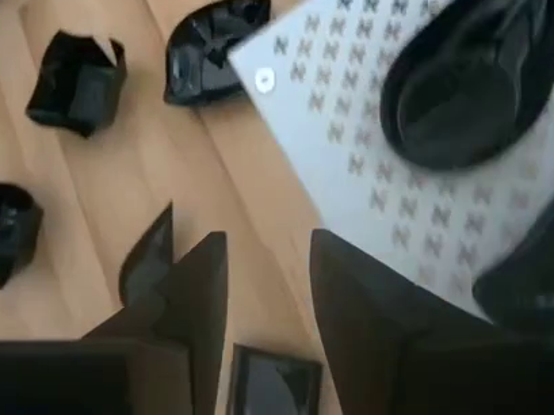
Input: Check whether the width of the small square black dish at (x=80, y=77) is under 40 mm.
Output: No.
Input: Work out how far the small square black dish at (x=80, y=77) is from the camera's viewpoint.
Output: 393 mm.
